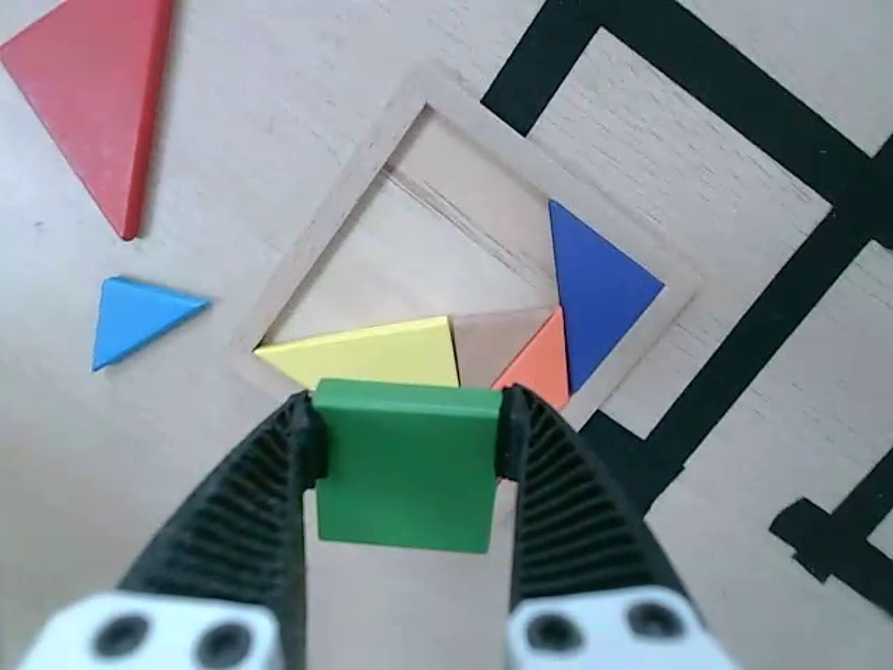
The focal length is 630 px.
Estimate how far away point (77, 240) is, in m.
0.214
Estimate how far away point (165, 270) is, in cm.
21.7
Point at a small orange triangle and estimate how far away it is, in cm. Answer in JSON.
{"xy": [537, 366], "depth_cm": 21.8}
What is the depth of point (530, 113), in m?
0.205
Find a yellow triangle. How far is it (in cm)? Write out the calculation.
Position in the image: (370, 351)
Endpoints: (280, 369), (453, 350)
Size in pixels = √((453 − 280)² + (369 − 350)²) = 174 px
True size ≈ 6.1 cm
Distance = focal length × true size / size in pixels = 630 × 6.1 / 174 = 22.1 cm
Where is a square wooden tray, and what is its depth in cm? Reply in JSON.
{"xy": [336, 210], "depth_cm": 20.8}
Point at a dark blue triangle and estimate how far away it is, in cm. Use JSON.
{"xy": [599, 286], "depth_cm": 21.3}
